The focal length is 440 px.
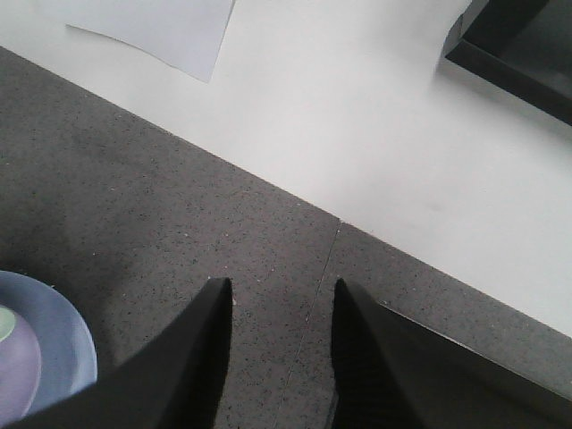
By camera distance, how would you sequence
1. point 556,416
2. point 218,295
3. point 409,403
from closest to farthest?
1. point 409,403
2. point 218,295
3. point 556,416

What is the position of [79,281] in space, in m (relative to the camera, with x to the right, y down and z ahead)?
(-0.227, 0.083, 0.474)

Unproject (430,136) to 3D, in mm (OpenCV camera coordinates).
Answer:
(157, -77, 507)

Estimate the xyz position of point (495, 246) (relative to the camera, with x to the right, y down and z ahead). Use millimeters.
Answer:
(265, 55, 587)

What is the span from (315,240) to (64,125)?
0.36 m

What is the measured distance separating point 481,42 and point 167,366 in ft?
1.20

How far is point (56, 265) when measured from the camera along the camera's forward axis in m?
0.48

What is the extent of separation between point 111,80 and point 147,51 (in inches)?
3.51

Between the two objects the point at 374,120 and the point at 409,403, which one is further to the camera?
the point at 374,120

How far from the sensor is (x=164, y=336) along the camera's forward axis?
0.09m

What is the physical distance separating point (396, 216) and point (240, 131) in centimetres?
23.9

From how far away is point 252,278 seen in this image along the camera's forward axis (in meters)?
0.55

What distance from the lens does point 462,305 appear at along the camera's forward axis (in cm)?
62.6

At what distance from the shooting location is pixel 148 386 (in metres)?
0.07

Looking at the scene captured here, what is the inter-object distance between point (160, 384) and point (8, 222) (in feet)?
1.67

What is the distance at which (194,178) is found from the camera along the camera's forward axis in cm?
60.0

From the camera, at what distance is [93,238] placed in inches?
20.03

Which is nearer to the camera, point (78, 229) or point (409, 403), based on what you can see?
point (409, 403)

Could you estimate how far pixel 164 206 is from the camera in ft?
1.84

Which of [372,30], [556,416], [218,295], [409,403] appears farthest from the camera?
[556,416]

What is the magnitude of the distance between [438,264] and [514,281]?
10.0cm

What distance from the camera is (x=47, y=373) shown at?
40.6 cm

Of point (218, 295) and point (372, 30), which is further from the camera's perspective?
point (372, 30)
